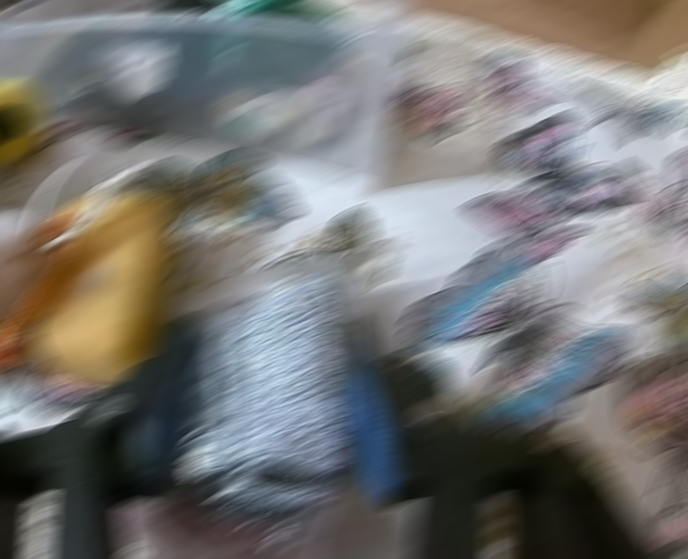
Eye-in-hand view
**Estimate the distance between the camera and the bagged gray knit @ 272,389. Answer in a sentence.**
It's 9.2 centimeters away.

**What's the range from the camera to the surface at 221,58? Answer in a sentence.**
It's 15.2 centimeters away.

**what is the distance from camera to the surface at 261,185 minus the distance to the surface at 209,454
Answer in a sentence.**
I'd say 10.1 centimeters.

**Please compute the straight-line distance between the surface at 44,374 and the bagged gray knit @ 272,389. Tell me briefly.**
approx 8.6 centimeters

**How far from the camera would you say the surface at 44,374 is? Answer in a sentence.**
I'd say 11.4 centimeters.

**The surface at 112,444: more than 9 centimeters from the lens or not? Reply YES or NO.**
NO.

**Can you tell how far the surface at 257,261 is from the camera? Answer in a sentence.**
That's 15.8 centimeters.

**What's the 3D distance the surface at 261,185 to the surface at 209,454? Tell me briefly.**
About 12.9 centimeters, straight-line.

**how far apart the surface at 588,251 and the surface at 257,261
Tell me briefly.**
14.2 centimeters

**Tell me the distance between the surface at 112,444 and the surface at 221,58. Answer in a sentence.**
I'd say 15.1 centimeters.

